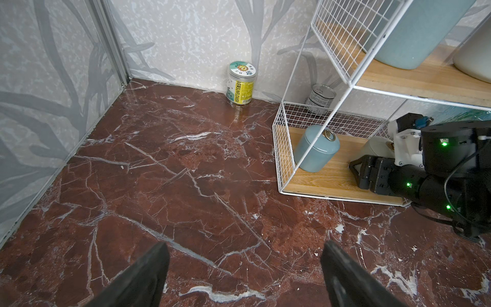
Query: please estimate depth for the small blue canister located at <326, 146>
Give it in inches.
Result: approximately 13.4 in
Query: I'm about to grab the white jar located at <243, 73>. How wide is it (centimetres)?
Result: approximately 7.4 cm
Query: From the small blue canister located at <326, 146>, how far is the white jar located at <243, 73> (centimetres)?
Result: approximately 28.2 cm
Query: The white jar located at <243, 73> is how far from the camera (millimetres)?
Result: approximately 466 mm
